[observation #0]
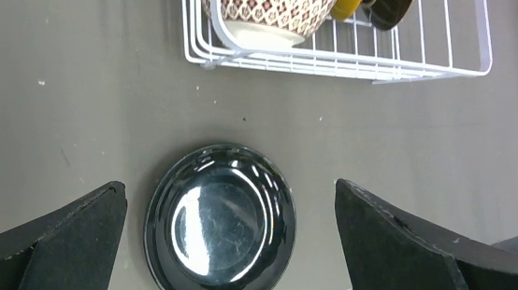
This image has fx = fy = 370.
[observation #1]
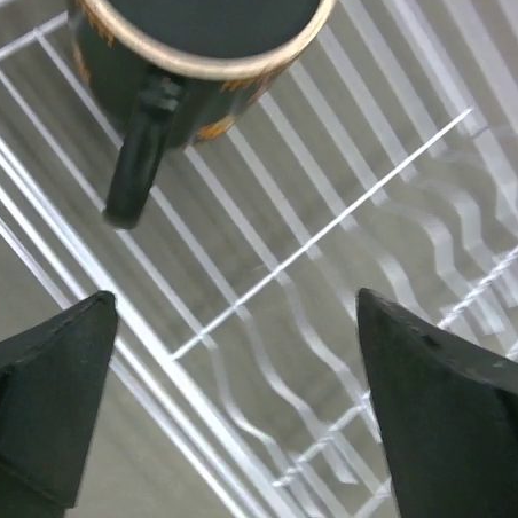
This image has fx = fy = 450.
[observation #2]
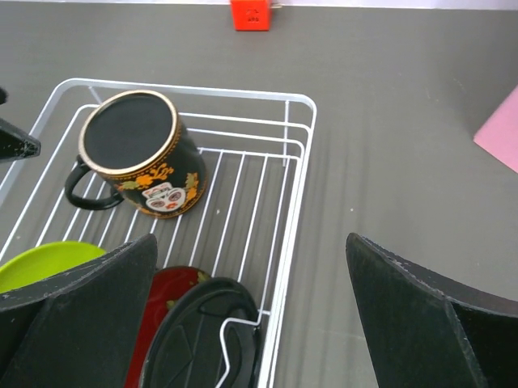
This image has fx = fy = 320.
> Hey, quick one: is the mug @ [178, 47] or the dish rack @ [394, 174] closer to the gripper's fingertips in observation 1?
the mug
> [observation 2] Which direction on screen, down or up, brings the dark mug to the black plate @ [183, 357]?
down
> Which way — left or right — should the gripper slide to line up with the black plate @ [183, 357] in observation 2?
left
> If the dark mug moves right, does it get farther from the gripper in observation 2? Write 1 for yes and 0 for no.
0
